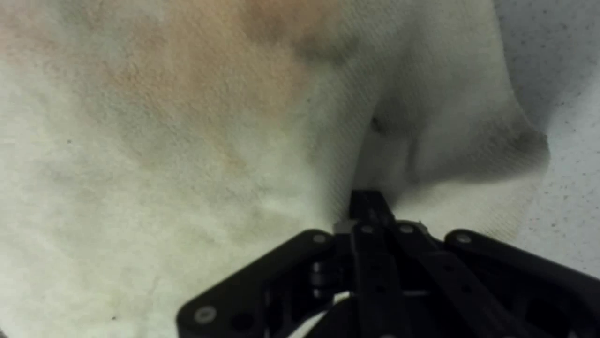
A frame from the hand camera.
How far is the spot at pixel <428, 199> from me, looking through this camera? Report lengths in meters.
0.170 meters
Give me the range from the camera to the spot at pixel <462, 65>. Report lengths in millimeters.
145 millimeters
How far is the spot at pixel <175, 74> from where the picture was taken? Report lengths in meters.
0.140 meters
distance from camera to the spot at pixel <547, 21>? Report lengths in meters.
0.145 meters
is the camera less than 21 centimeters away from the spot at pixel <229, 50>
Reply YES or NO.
YES
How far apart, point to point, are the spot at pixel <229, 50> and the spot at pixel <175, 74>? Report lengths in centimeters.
2.4 centimeters
